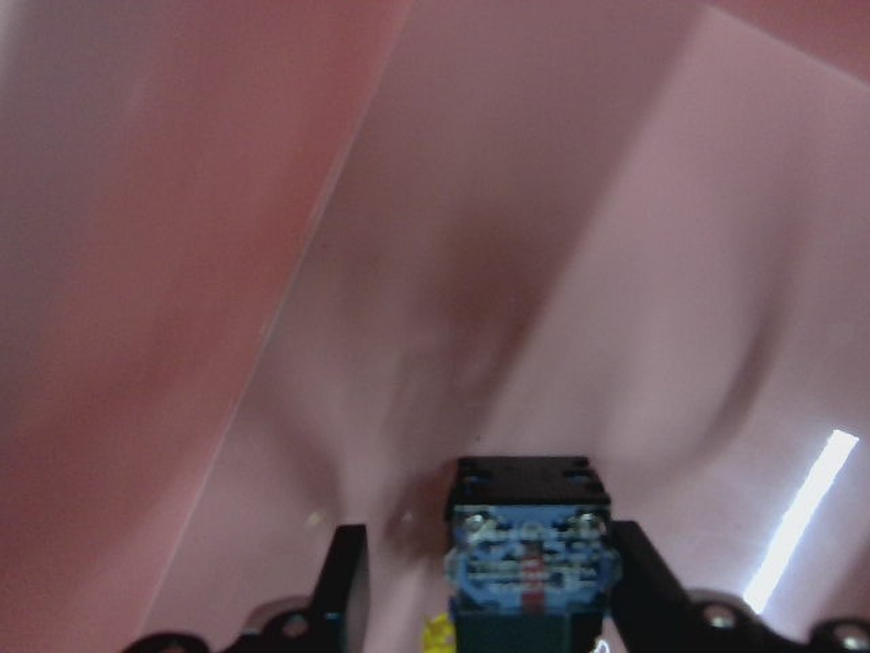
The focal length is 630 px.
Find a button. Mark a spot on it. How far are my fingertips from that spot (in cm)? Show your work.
Where the fingertips would meet: pixel (485, 555), depth ≈ 16.0 cm
Button: pixel (526, 558), depth ≈ 12.9 cm
Ahead = object depth - fingertip depth = 12.9 - 16.0 = -3.1 cm
Right of the fingertips ≈ 0.6 cm
Down from the fingertips ≈ -1.1 cm
Straight-line distance = √(ahead² + right² + down²) = √((-3.1)² + 0.6² + (-1.1)²) = 3.3 cm
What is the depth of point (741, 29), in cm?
13.2
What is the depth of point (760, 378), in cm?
14.9
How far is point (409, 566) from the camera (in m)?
0.16
